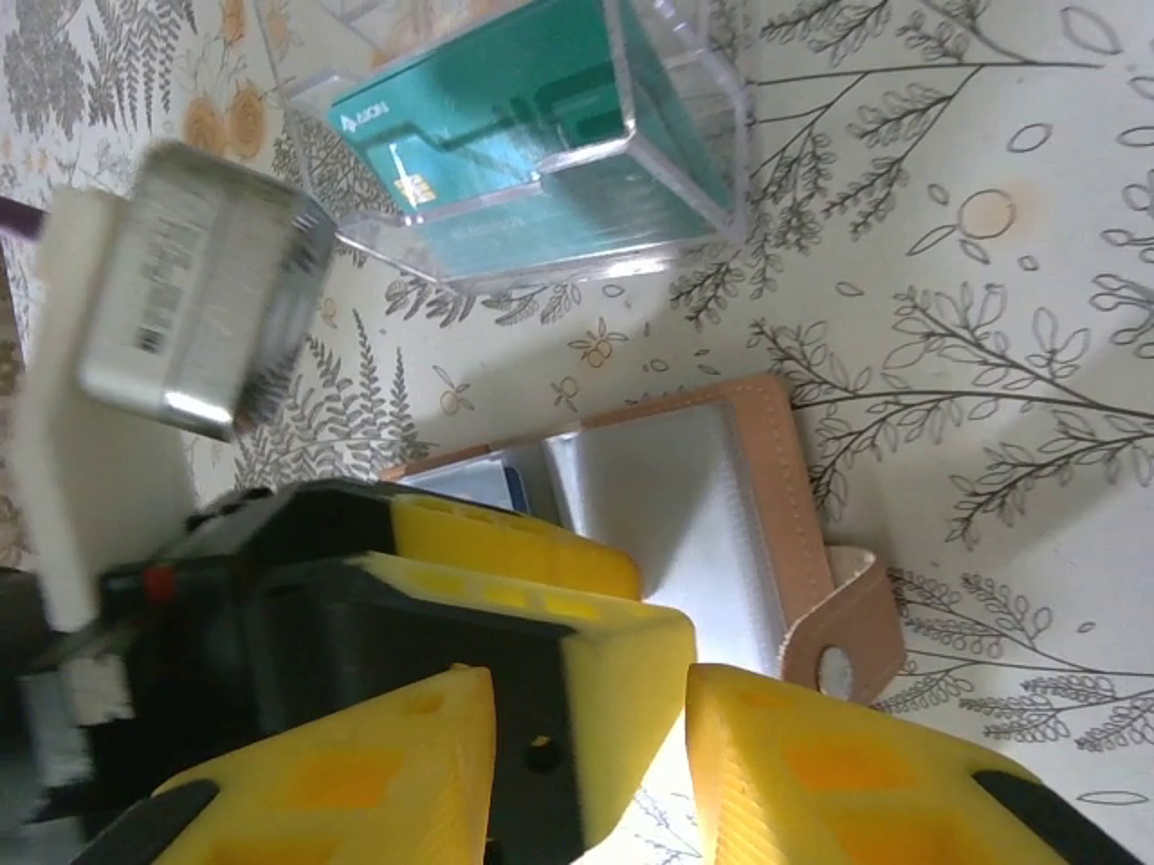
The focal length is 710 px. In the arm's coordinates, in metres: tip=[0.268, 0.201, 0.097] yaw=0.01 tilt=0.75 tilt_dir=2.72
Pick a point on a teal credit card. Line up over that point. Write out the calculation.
Teal credit card: at (455, 127)
Spot straight below the gripper: (829, 547)
Offset right in the picture ~ -0.074 m
Offset up in the picture ~ 0.095 m
Picture right, in the arm's axes = (cos(yaw), sin(yaw)) = (cos(0.01), sin(0.01)) = (1.000, 0.010)
Picture up, in the arm's axes = (-sin(yaw), cos(yaw)) = (-0.010, 1.000)
Move = offset right * picture right + offset up * picture up = -0.074 * (1.000, 0.010) + 0.095 * (-0.010, 1.000) = (-0.075, 0.094) m
New position = tip + move = (0.268, 0.201) + (-0.075, 0.094) = (0.193, 0.295) m
Length of the move = sqrt((-0.075)**2 + 0.094**2) = 0.120 m
Lined up before the move (within 0.02 m)? 0.120 >= 0.02, so no
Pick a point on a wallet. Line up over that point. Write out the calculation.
Wallet: at (691, 482)
Spot straight below the gripper: (829, 547)
Offset right in the picture ~ -0.034 m
Offset up in the picture ~ 0.011 m
Picture right, in the arm's axes = (cos(yaw), sin(yaw)) = (cos(0.01), sin(0.01)) = (1.000, 0.010)
Picture up, in the arm's axes = (-sin(yaw), cos(yaw)) = (-0.010, 1.000)
Move = offset right * picture right + offset up * picture up = -0.034 * (1.000, 0.010) + 0.011 * (-0.010, 1.000) = (-0.034, 0.011) m
New position = tip + move = (0.268, 0.201) + (-0.034, 0.011) = (0.234, 0.212) m
Length of the move = sqrt((-0.034)**2 + 0.011**2) = 0.036 m
Lined up before the move (within 0.02 m)? 0.036 >= 0.02, so no
